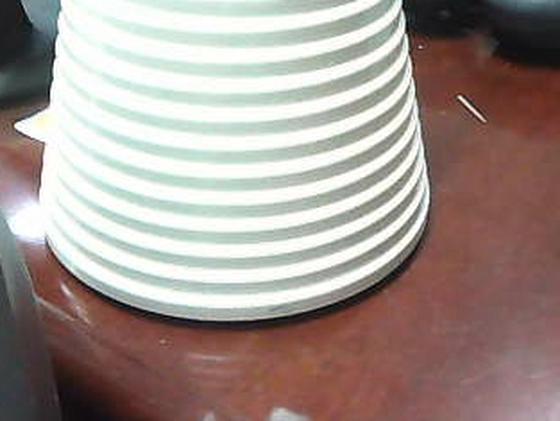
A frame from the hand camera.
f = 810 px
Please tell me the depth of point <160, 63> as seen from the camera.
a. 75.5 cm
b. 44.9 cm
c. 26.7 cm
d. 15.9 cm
c
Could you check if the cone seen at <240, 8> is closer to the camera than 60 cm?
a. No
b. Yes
b
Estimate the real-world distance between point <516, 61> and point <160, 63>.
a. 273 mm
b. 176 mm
a
